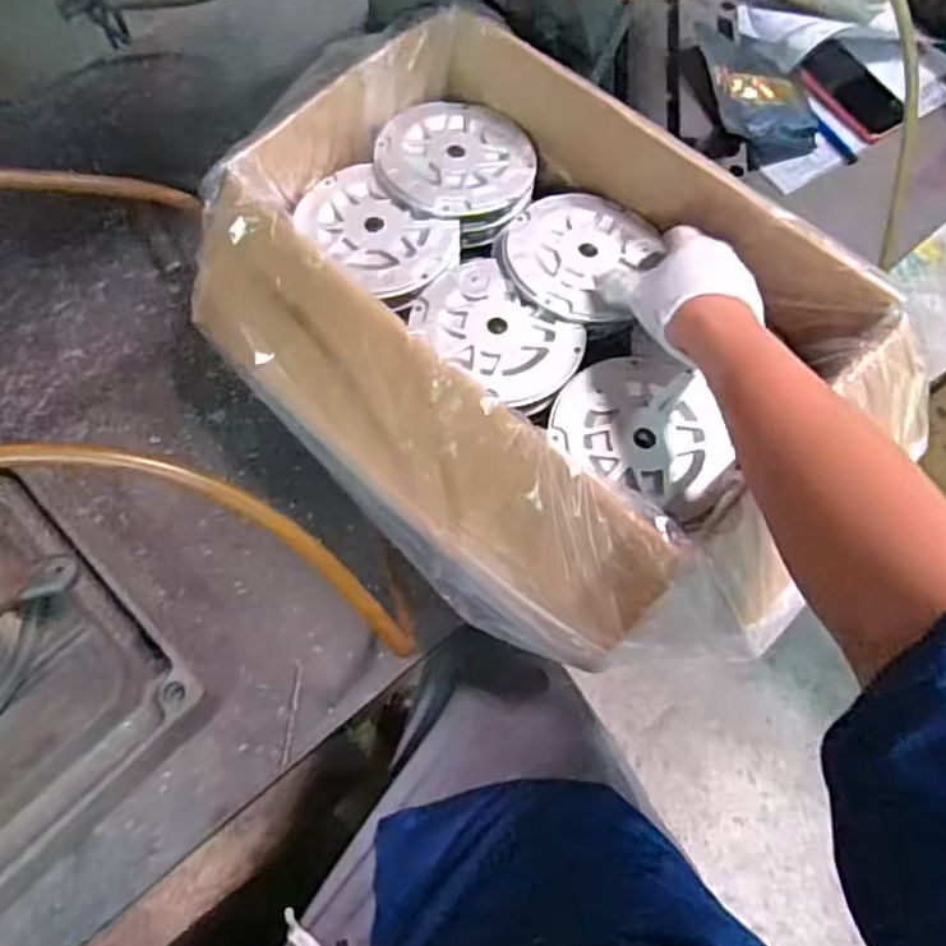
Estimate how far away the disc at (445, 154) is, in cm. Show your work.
Endpoints: (372, 161), (537, 161)
True size ≈ 14.3 cm
Apparent size = 537 − 372 = 165 px
Focal length ≈ 780 px
Distance = focal length × true size ÷ apparent size = 780 × 14.3 ÷ 165 = 67.6 cm
